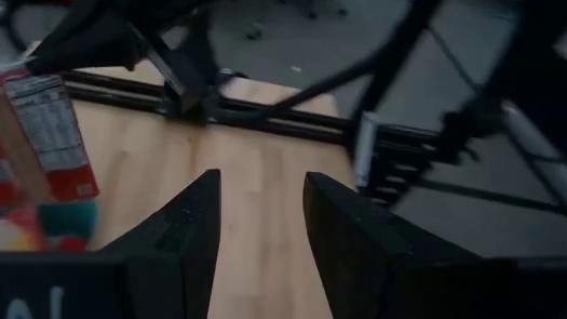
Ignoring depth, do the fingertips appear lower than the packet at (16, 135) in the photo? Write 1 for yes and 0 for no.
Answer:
1
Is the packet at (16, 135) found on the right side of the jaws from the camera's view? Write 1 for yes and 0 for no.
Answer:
0
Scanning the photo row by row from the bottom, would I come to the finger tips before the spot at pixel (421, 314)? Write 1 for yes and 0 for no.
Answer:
0
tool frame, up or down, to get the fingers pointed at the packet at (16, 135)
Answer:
down
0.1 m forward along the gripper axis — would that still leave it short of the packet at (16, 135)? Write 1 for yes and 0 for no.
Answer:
1
